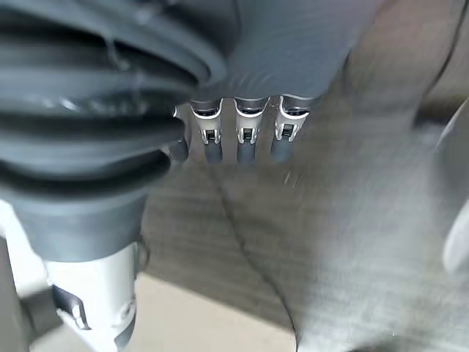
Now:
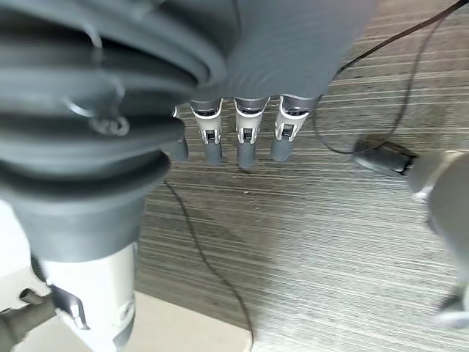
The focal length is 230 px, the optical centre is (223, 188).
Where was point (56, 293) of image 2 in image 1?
on the gripper
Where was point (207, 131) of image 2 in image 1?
on the gripper
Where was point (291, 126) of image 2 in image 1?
on the gripper
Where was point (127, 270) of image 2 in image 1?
on the gripper
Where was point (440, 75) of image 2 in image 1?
out of view
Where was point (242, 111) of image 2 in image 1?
on the gripper
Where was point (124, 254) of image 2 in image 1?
on the gripper
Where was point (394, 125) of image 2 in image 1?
out of view
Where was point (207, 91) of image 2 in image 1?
on the gripper
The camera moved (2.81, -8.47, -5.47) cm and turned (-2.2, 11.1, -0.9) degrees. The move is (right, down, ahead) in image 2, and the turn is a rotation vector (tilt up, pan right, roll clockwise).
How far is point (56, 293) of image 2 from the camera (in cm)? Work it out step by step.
Match in image 1: it moves with the camera, so can't triangulate
Depth ≈ 6.3 cm
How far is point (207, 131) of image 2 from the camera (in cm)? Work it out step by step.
Match in image 1: it moves with the camera, so can't triangulate
Depth ≈ 16.6 cm
